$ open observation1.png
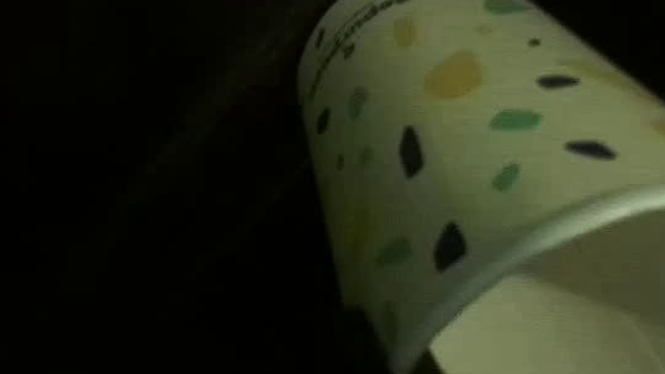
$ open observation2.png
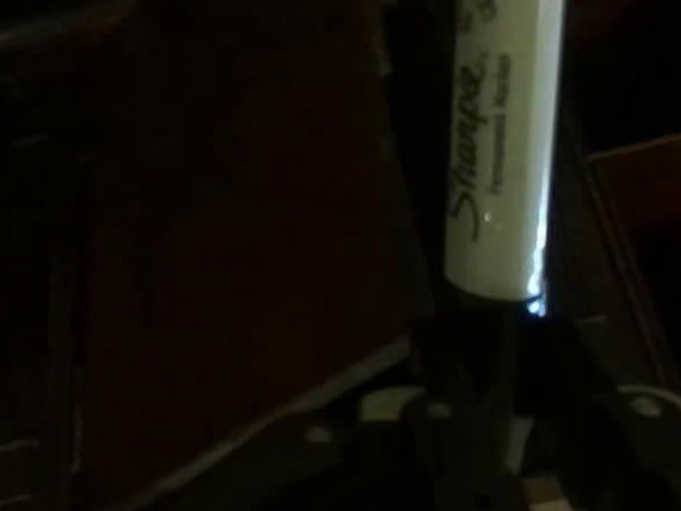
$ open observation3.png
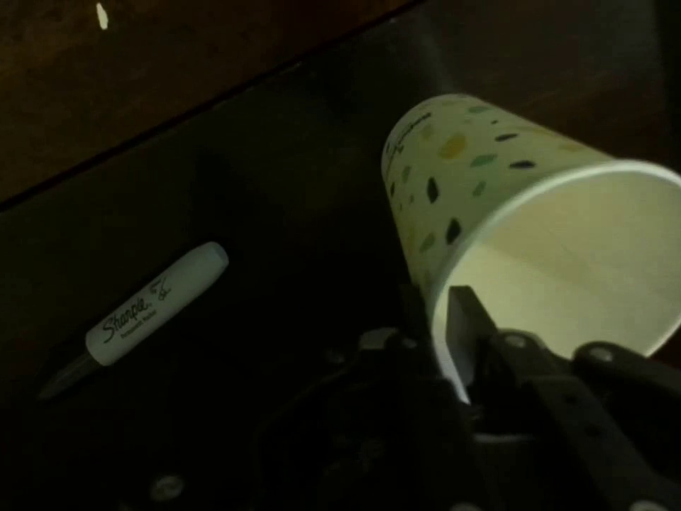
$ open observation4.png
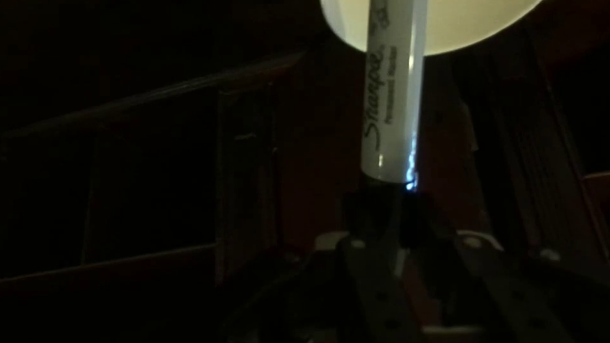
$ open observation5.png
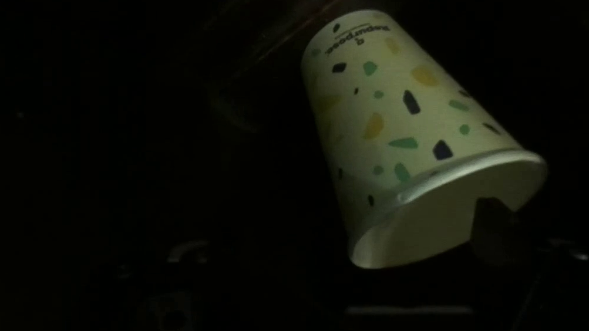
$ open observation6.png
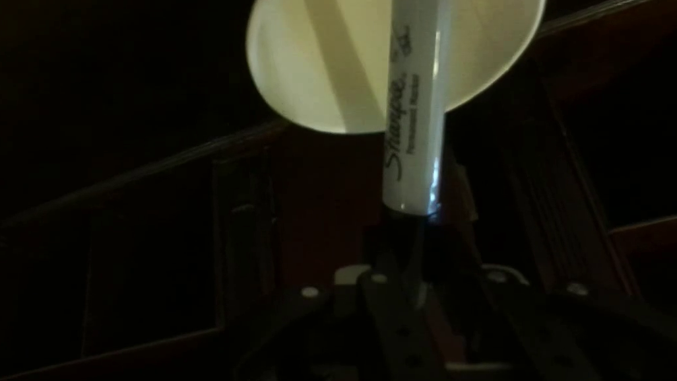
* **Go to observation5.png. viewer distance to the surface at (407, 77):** 8.1 inches.
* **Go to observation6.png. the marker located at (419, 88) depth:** 5.6 inches.
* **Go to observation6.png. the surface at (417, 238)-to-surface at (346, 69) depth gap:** 1.1 inches.
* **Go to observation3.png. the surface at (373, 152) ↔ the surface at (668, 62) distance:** 5.4 inches.
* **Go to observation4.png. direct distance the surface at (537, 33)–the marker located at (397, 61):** 10.7 inches.
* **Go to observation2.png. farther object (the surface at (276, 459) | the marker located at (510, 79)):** The marker located at (510, 79).
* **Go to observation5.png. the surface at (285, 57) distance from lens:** 9.7 inches.
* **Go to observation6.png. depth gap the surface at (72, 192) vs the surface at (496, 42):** 9.3 inches.
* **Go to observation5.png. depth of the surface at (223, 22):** 8.5 inches.
